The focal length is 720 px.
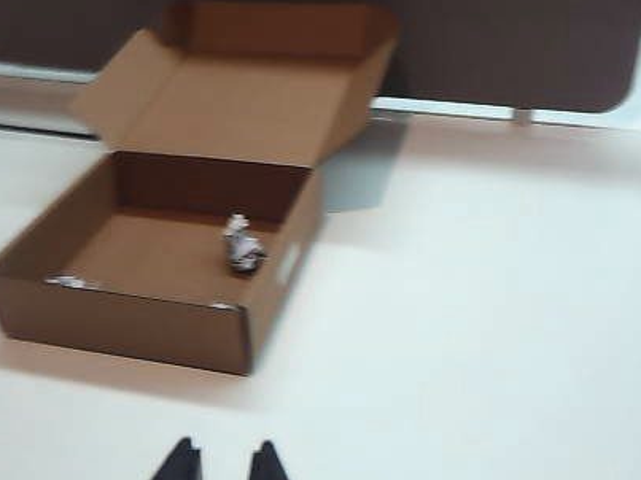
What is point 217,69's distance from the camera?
29.45 inches

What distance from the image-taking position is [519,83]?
2.479ft

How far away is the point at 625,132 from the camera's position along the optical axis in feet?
2.48

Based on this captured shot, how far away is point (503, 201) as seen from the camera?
66.7 centimetres

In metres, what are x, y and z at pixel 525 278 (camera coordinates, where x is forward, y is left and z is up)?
(0.577, -0.161, -0.030)

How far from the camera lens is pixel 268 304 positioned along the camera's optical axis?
52.3cm

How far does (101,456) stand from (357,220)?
300 millimetres

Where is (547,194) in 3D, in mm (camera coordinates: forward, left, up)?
(671, -209, 42)

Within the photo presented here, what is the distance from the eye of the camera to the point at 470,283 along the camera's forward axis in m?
0.58

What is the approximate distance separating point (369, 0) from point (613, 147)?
0.29 m

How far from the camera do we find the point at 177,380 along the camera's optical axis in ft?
1.67

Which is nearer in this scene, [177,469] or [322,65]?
[177,469]

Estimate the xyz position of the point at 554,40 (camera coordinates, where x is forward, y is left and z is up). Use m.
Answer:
(0.716, -0.232, 0.198)

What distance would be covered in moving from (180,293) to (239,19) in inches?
13.35

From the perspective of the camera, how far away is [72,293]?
0.50 m

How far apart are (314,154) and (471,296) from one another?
7.13 inches

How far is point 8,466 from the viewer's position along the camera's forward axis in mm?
458

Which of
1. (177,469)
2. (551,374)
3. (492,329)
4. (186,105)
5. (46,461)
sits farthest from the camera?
(186,105)

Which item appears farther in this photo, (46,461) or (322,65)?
(322,65)

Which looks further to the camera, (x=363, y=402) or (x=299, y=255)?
(x=299, y=255)

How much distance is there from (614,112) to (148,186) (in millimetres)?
504

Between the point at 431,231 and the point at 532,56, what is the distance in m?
0.24

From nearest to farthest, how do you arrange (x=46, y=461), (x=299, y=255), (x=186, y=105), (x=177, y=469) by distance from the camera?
(x=177, y=469) → (x=46, y=461) → (x=299, y=255) → (x=186, y=105)
